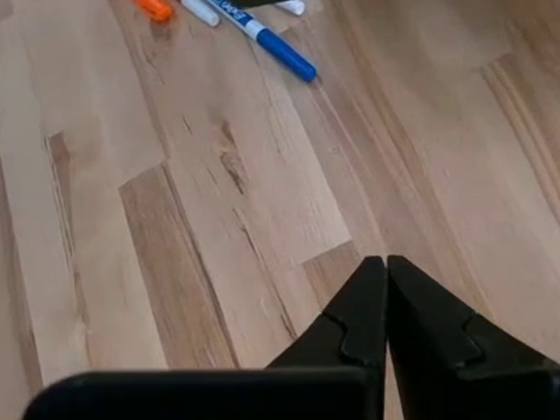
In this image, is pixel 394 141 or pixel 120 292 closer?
pixel 394 141

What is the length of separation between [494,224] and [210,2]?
23.3 cm

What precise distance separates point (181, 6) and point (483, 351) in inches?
12.88

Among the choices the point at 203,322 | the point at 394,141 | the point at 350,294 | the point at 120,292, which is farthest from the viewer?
the point at 120,292

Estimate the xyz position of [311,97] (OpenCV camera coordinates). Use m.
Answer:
(0.020, -0.069, 0.271)

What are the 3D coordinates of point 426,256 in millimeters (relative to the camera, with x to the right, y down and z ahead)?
(77, 24, 228)

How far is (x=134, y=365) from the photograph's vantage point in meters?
0.284

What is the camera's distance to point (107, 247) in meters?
0.308

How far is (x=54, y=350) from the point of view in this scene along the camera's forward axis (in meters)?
0.309

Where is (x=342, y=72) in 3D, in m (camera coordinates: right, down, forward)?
(0.038, -0.083, 0.267)

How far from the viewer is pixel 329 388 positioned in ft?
0.114

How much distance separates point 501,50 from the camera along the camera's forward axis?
231 mm

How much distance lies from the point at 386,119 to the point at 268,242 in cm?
9.8

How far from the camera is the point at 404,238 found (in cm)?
23.4

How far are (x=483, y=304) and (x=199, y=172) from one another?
0.606ft

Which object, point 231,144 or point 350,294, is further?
point 231,144

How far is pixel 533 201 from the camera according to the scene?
0.212 meters

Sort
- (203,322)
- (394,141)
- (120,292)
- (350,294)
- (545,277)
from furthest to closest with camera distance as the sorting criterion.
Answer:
(120,292) > (203,322) > (394,141) > (545,277) > (350,294)

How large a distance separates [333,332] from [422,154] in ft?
0.628

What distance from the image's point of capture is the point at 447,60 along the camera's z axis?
0.796 ft

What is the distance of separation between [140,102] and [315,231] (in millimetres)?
159

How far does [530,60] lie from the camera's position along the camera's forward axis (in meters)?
0.224

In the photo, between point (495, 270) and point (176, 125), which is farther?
point (176, 125)
